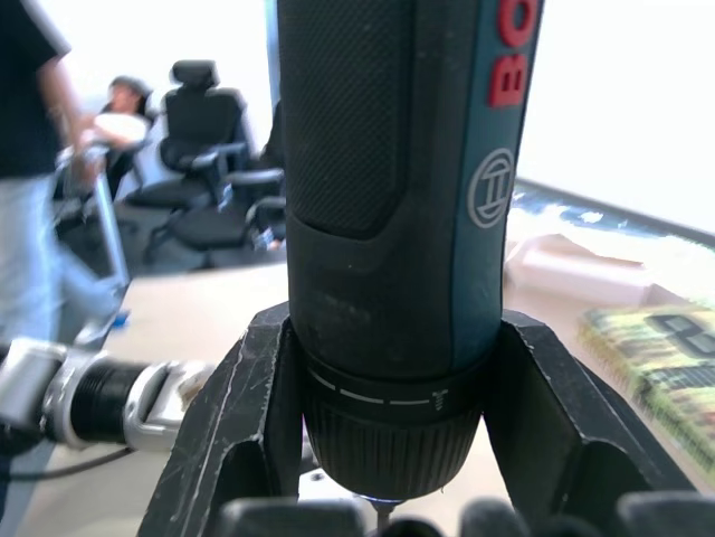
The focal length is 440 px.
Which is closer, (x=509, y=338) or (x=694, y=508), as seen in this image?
(x=694, y=508)

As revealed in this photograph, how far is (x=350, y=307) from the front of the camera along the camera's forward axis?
0.065 meters

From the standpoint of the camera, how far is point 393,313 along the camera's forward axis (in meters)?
0.064

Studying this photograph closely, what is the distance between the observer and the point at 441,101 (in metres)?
0.055

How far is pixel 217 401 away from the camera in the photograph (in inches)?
2.47

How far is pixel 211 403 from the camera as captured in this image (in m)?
0.063

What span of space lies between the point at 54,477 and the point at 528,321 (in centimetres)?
45.2

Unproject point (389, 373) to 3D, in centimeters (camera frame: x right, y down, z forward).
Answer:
(0.5, 1.7, 6.8)

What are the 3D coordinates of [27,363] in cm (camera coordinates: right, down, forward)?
(-23.5, 7.0, 30.8)

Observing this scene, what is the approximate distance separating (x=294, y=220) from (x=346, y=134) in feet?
0.053

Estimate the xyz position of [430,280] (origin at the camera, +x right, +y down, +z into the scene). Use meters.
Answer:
(0.011, 0.002, 0.062)

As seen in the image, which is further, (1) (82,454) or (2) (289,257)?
(1) (82,454)

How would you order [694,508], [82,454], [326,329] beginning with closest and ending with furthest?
[694,508], [326,329], [82,454]

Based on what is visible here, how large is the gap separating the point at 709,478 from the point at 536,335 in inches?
15.34

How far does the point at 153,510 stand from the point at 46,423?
0.333 meters

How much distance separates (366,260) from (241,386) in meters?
0.026

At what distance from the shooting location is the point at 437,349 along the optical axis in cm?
6.7

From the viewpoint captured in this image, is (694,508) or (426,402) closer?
(694,508)

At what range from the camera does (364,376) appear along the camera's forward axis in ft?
0.230

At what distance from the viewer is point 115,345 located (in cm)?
56.6

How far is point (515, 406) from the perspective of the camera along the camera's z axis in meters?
0.073

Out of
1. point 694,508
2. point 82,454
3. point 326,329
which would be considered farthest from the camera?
point 82,454
